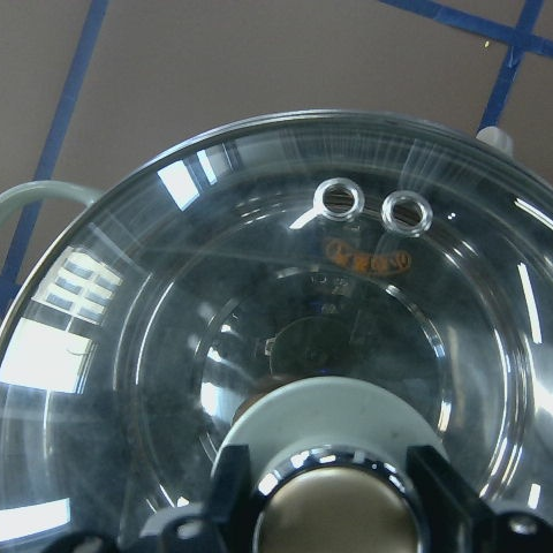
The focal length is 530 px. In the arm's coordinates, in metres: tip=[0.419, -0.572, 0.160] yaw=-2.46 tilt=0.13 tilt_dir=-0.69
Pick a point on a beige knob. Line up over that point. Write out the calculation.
Beige knob: at (340, 509)
Going straight down, the gripper lands at: (328, 473)
Error right in the picture ≈ 0.002 m
Error up in the picture ≈ 0.005 m (measured parallel to the ground, though from here the point appears below the landing spot)
Picture right, in the arm's axes = (cos(yaw), sin(yaw)) = (cos(-2.46), sin(-2.46)) = (-0.777, -0.630)
Picture up, in the arm's axes = (-sin(yaw), cos(yaw)) = (0.630, -0.777)
Move = error right · picture right + error up · picture up = 0.002 · (-0.777, -0.630) + 0.005 · (0.630, -0.777) = (0.002, -0.005) m
Target = tip + move = (0.419, -0.572) + (0.002, -0.005) = (0.421, -0.577) m
Distance to move = √(0.002² + (-0.005)²) = 0.005 m
Lined up before moving (within 0.02 m)? 0.005 < 0.02, so yes
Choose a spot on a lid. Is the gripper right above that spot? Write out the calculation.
Lid: at (376, 248)
Going straight down, the gripper lands at: (328, 473)
Error right in the picture ≈ 0.026 m
Error up in the picture ≈ 0.073 m
Picture right, in the arm's axes = (cos(yaw), sin(yaw)) = (cos(-2.46), sin(-2.46)) = (-0.777, -0.630)
Picture up, in the arm's axes = (-sin(yaw), cos(yaw)) = (0.630, -0.777)
Move = error right · picture right + error up · picture up = 0.026 · (-0.777, -0.630) + 0.073 · (0.630, -0.777) = (0.026, -0.073) m
Target = tip + move = (0.419, -0.572) + (0.026, -0.073) = (0.445, -0.645) m
Distance to move = √(0.026² + (-0.073)²) = 0.077 m
Lined up (within 0.02 m)? 0.077 ≥ 0.02, so no
